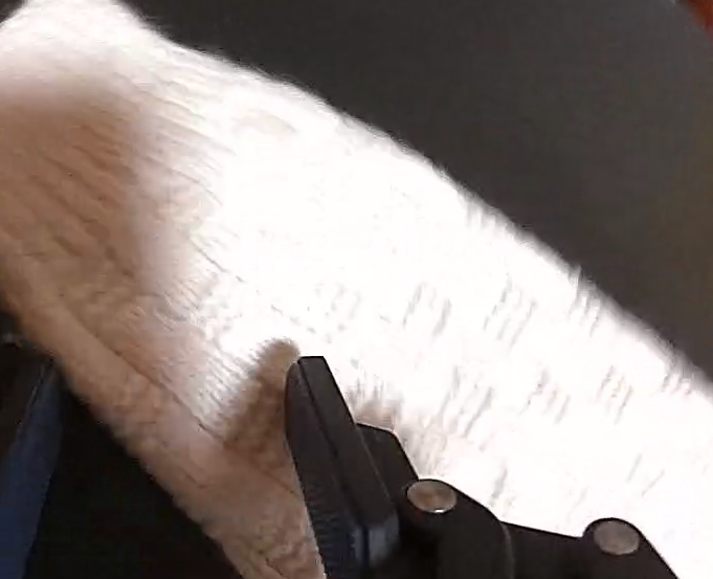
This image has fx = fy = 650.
The range from the camera to the surface at [579, 181] is 23 centimeters.
From the lens, the surface at [118, 575] is about 11 centimeters away.
Going straight from the surface at [709, 230] to the surface at [675, 224] covers 3 centimeters.
